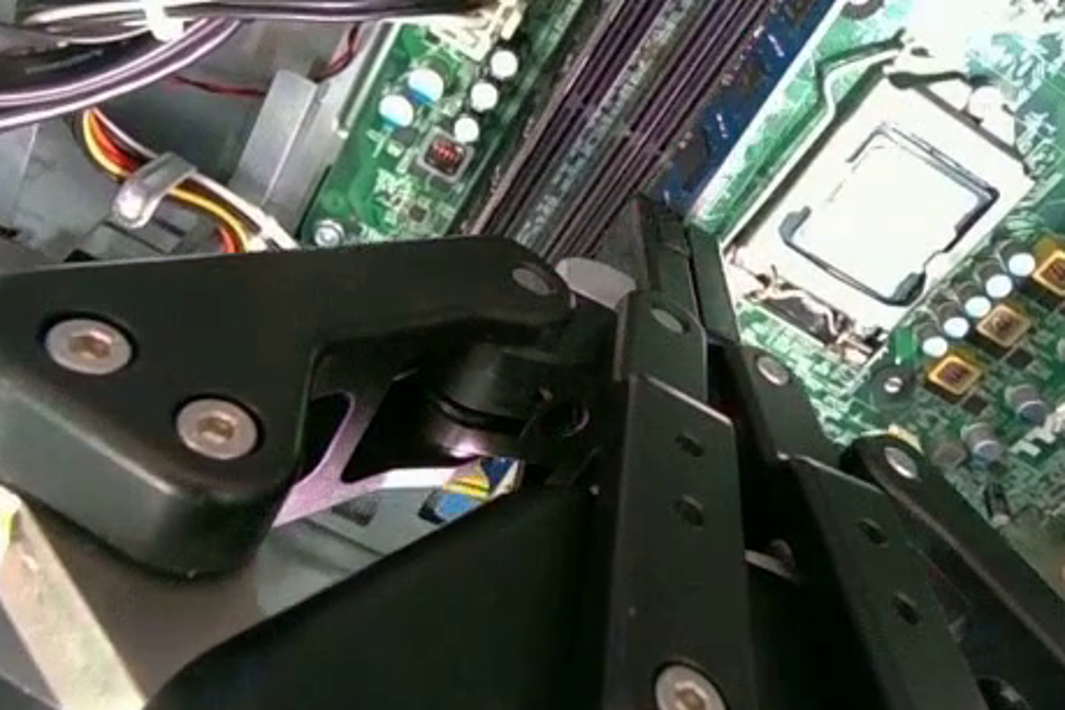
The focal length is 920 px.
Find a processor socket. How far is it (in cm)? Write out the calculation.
Location: (894, 189)
Opposite edges: (816, 299), (957, 109)
Span in the image = √((957 − 816)² + (299 − 109)²) = 237 px
Physical span ≈ 5.5 cm
Distance = focal length × physical span / span in the image = 920 × 5.5 / 237 = 21.4 cm
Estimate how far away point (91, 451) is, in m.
0.068
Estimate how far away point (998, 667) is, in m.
0.102
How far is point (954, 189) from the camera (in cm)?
21.2
